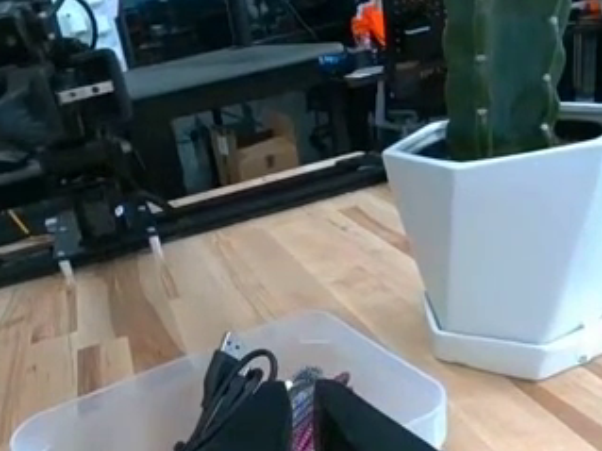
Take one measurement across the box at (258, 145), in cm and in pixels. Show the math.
Physical size: about 46.0 cm
Endpoints: (215, 157), (293, 136)
Size in the image = sqrt((293 - 215)^2 + (157 - 136)^2) = 81 px
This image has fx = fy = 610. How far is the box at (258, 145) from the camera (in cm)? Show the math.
Distance from the camera = focal length * physical size / size in the image = 610 * 46.0 / 81 = 346.4 cm
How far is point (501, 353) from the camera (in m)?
0.384
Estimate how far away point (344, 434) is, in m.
0.082
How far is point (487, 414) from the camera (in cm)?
36.2
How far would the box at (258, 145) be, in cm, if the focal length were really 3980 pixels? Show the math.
Distance from the camera = focal length * physical size / size in the image = 3980 * 46.0 / 81 = 2260.2 cm
